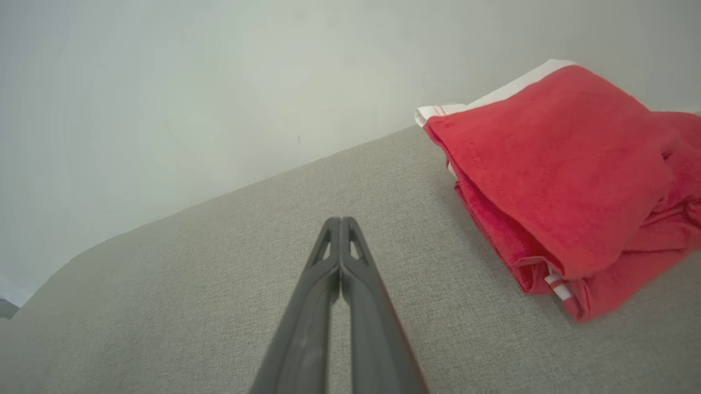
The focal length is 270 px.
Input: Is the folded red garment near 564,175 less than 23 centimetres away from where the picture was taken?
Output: yep
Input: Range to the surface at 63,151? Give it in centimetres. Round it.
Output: approx. 59 centimetres
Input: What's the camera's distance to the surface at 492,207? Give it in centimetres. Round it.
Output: approx. 16 centimetres
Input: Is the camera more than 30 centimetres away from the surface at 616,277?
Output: nope
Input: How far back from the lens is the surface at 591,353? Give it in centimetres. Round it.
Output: approx. 14 centimetres
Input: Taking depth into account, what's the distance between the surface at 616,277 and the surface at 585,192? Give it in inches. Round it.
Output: approx. 2 inches
